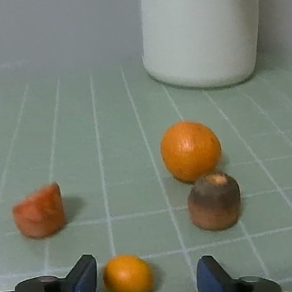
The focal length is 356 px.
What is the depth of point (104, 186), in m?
0.231
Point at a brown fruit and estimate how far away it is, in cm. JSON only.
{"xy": [214, 201], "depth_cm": 18.1}
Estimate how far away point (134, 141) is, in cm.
27.4
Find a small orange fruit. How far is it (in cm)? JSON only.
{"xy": [128, 277], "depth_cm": 15.0}
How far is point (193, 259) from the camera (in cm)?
17.6
